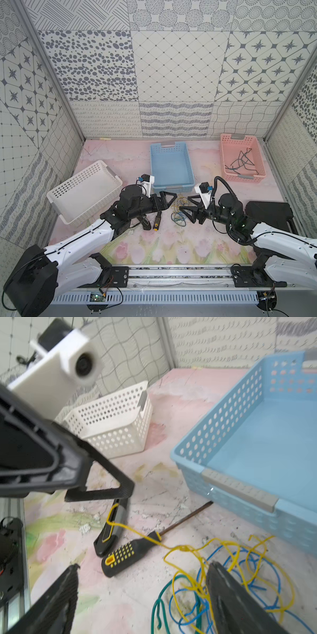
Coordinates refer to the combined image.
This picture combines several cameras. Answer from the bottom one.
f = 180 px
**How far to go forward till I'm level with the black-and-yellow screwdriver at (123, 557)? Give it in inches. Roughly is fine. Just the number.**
4

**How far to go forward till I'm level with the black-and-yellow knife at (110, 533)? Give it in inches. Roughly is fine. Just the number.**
6

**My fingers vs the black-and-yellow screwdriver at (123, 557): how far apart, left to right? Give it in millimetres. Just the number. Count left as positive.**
27

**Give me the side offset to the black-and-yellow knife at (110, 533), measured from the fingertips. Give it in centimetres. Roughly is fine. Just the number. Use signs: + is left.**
5

